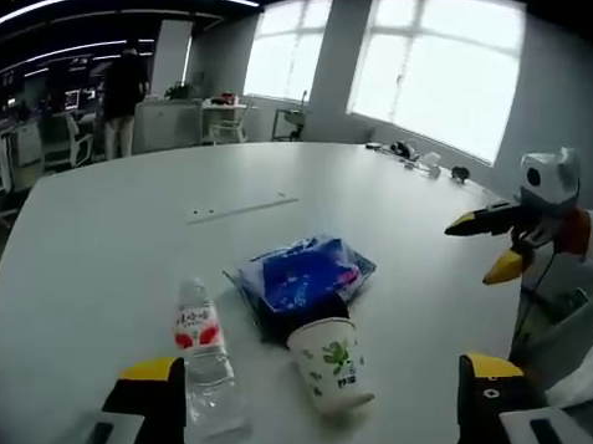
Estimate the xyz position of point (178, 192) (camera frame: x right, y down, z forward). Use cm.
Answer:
(-29.4, -7.8, 60.5)

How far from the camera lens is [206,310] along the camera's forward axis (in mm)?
241

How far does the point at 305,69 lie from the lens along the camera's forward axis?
326.8 centimetres

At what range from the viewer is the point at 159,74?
439.9 centimetres

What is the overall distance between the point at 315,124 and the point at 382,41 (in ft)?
4.581

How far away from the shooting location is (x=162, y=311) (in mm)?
289

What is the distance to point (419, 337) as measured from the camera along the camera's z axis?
30.8cm

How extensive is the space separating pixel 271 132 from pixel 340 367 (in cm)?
383.8

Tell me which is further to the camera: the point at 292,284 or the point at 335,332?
the point at 292,284

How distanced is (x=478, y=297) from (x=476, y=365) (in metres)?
0.430

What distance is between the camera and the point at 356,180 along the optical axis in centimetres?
91.3

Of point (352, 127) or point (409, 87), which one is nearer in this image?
point (409, 87)

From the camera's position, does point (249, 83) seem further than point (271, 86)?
Yes

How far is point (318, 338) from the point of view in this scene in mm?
224

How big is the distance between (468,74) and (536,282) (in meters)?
2.113

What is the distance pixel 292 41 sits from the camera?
10.879 ft

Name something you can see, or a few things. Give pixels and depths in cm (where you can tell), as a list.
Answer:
- white table [102, 259]: 34.5 cm
- flat strip [241, 208]: 57.2 cm
- red label [199, 335]: 21.1 cm
- blue plastic bag [305, 272]: 33.3 cm
- black cable [276, 310]

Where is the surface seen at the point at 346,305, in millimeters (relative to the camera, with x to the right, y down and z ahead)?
(64, 108, 326)
